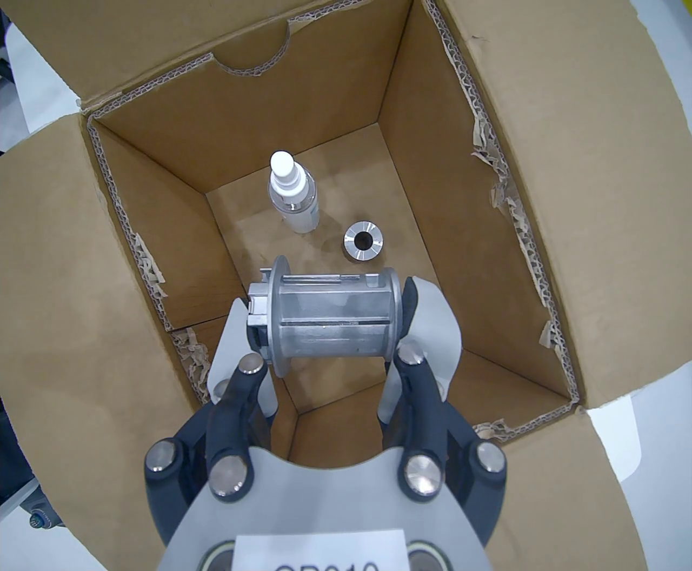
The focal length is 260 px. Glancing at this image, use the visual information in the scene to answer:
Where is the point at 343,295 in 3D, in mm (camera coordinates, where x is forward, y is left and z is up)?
(104, -2, -4)

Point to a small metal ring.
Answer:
(364, 243)

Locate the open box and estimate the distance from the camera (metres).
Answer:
(432, 163), 0.219 metres

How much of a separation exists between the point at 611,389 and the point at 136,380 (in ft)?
0.997

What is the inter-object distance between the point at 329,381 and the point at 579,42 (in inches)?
14.46

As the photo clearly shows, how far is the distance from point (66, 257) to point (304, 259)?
205mm

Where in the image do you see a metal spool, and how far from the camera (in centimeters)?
(334, 302), 10.4 centimeters

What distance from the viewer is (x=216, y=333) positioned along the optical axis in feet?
0.706

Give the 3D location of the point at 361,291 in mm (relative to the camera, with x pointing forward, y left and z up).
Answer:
(104, -10, -2)

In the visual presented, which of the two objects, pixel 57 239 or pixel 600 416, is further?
pixel 600 416

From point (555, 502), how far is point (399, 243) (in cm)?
25.4

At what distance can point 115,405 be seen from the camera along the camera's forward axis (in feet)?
0.505

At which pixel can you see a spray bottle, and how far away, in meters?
(295, 197), 0.198 meters

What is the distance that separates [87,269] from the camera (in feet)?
0.495

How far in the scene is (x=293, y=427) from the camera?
0.951 feet

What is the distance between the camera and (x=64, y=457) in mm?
154

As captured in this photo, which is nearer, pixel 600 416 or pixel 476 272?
pixel 476 272

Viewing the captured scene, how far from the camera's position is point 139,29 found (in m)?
0.126

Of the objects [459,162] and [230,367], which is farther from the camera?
[459,162]

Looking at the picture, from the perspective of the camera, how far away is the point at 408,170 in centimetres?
27.2

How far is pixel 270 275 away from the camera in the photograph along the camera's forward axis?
115 millimetres
